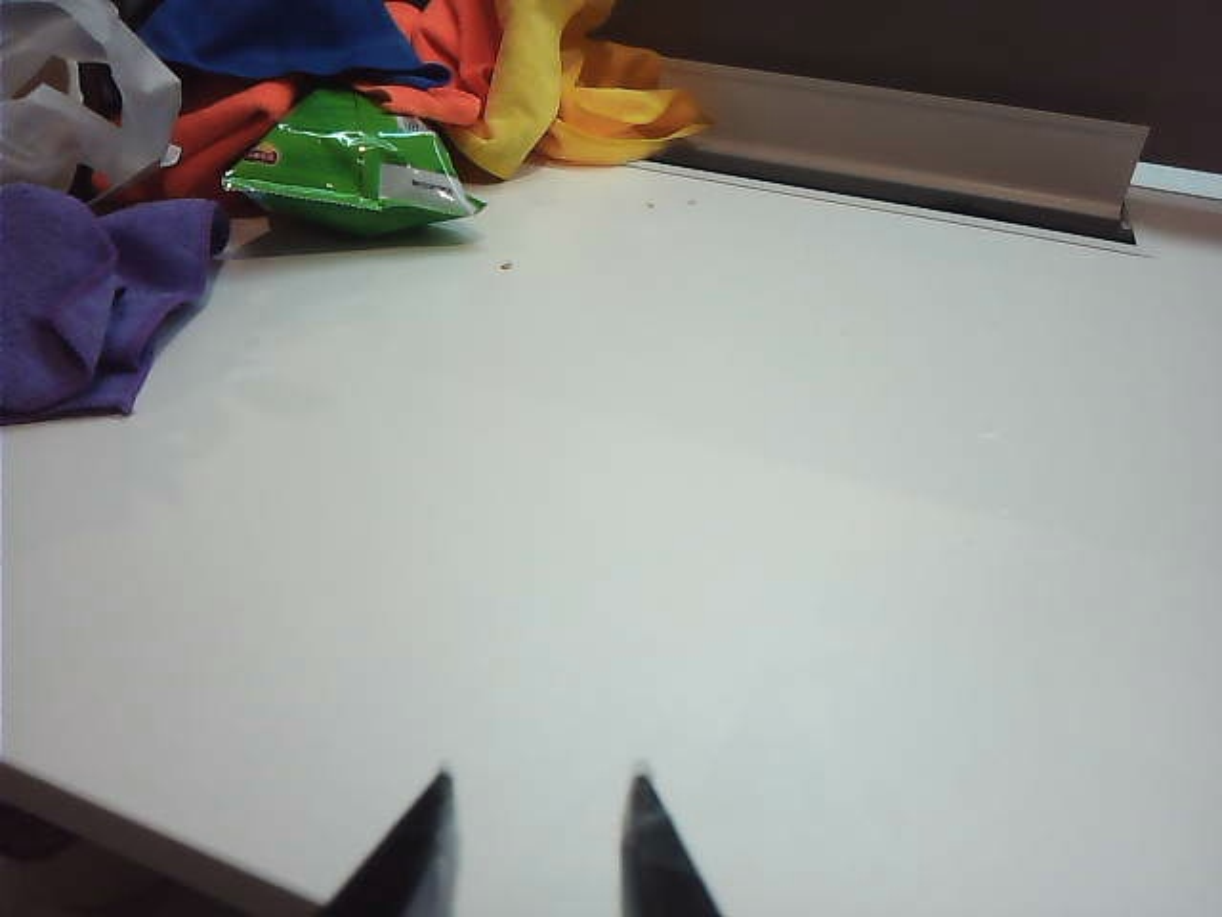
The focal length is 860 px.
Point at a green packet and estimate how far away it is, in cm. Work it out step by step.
Position in the image: (363, 170)
Edge pixels: (343, 230), (375, 106)
Size in the image = sqrt((375 - 343)^2 + (230 - 106)^2) = 128 px
Physical size: about 7.5 cm
Distance from the camera = focal length * physical size / size in the image = 860 * 7.5 / 128 = 50.4 cm
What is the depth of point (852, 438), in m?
0.375
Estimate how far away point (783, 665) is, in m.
0.269
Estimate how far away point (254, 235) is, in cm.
51.3
